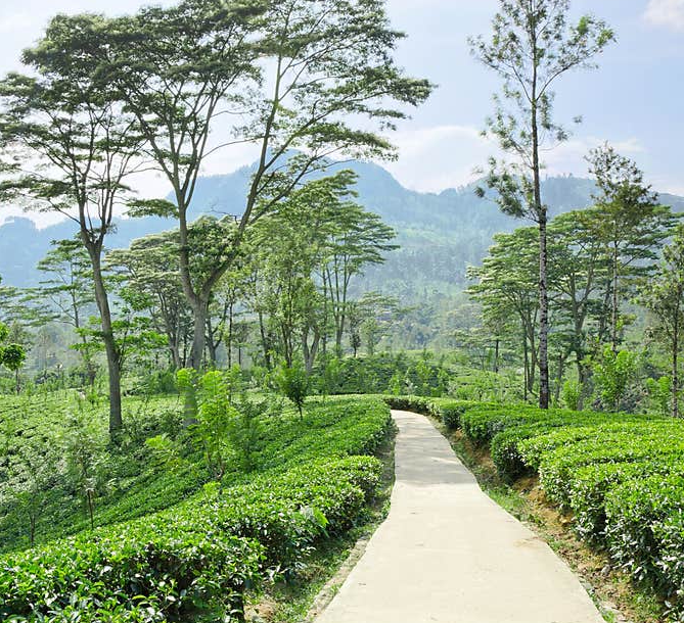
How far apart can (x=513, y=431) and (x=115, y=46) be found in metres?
13.1

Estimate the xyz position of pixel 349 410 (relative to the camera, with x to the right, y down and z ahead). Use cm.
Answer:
(17, 257, 1643)

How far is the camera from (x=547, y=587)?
515cm

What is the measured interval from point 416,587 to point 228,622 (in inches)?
65.3

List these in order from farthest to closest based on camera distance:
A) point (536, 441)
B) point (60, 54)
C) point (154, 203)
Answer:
point (154, 203) > point (60, 54) > point (536, 441)

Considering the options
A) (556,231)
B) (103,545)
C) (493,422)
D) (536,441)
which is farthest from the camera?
(556,231)

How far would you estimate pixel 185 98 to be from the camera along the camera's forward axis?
17.0 m

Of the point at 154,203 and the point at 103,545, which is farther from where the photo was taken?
the point at 154,203

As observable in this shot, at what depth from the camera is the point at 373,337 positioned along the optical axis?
45.8 m

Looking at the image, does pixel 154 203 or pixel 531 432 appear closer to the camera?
pixel 531 432

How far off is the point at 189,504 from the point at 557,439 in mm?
5146

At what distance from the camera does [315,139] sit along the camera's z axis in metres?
17.6

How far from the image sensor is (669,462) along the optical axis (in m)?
6.76

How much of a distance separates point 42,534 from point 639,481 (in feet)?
37.3

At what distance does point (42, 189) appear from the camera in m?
18.4

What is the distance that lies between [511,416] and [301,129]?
32.1ft

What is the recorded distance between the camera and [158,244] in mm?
27323

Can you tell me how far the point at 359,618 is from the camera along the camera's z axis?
4.48m

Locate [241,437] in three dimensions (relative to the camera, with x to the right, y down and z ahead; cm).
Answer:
(-237, 298, 1471)

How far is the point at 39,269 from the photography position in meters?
35.6

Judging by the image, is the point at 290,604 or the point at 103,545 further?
the point at 290,604

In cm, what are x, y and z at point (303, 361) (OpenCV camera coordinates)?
(-199, 250, 3165)

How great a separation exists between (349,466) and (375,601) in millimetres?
3794
